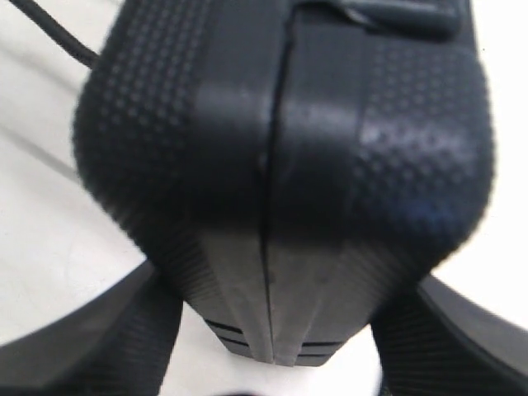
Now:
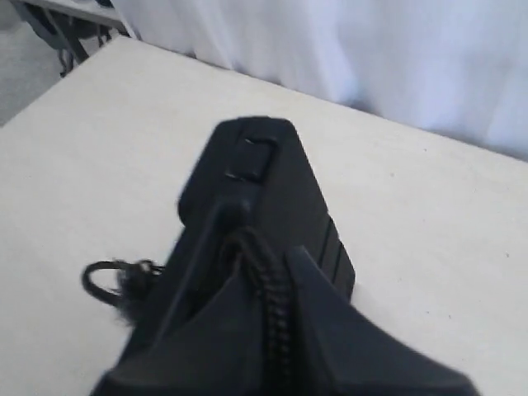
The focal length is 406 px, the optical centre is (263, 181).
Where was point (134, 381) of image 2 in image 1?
on the gripper
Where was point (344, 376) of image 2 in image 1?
on the gripper
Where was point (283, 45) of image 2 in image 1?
out of view
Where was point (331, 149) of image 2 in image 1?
out of view
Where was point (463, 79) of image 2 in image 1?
out of view
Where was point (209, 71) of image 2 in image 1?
out of view
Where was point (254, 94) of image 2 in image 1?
out of view
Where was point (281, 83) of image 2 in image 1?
out of view
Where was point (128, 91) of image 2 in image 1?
out of view
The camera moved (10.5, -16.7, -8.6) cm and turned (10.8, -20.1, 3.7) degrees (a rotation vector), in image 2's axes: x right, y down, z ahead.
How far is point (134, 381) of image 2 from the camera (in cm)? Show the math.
In image 1: it moves with the camera, so can't triangulate
Depth by eye ≈ 5.3 cm
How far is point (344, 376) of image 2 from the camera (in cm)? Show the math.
In image 1: it moves with the camera, so can't triangulate
Depth by eye ≈ 5.5 cm
